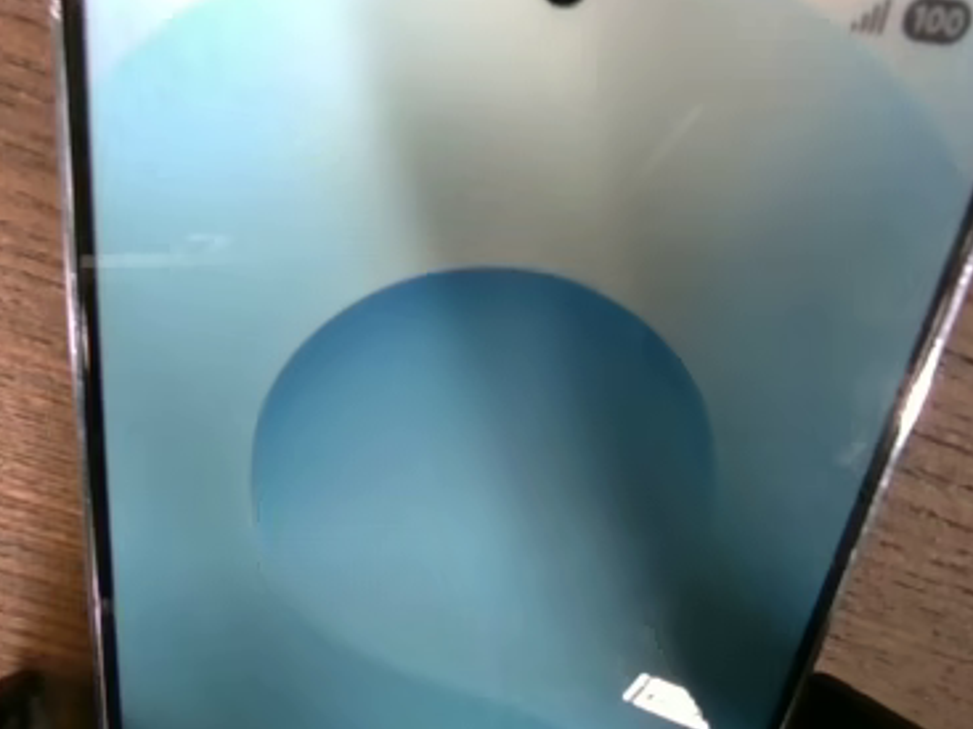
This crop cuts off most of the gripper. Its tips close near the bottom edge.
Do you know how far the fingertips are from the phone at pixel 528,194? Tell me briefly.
That's about 58 millimeters.
